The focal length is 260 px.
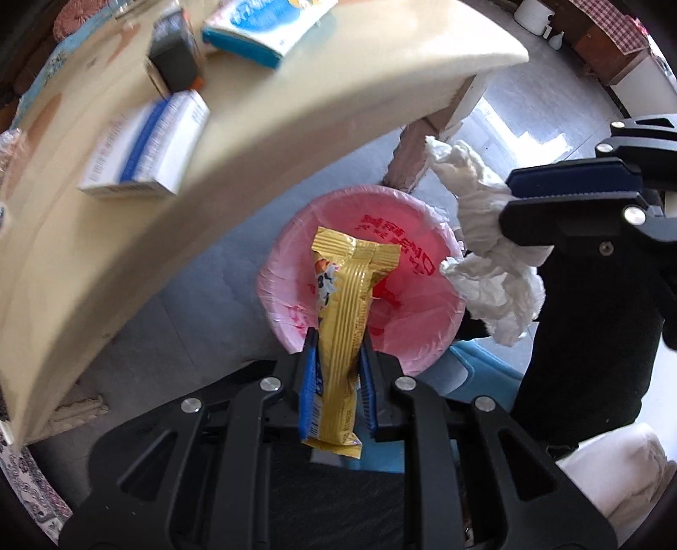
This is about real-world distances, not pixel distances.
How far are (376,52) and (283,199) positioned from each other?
490 millimetres

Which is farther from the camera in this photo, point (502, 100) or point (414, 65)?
point (502, 100)

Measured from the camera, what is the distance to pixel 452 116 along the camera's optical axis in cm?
28.9

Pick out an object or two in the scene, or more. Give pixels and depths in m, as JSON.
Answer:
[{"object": "yellow snack wrapper", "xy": [344, 321], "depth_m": 0.104}, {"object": "tissue", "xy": [486, 254], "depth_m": 0.106}, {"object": "cream table", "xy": [253, 127], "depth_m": 0.115}, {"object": "pink-lined trash bin", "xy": [414, 338], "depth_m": 0.379}]

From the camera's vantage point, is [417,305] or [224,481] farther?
[417,305]

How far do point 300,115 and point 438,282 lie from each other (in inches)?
13.21

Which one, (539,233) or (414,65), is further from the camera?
(414,65)

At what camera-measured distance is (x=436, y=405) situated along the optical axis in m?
0.066

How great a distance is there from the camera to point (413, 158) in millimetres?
446

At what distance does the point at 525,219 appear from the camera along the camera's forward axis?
0.076 meters

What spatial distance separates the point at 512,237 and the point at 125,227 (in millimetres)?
188

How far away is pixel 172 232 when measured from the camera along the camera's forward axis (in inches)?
5.07

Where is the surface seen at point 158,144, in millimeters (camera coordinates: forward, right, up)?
(85, -80, 57)

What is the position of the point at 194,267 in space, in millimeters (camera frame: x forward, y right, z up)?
(567, -353, 10)

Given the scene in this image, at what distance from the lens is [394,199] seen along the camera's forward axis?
1.077 ft

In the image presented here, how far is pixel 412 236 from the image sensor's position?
39.9 cm

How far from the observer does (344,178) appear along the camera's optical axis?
0.597 meters

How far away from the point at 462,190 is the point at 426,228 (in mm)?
265
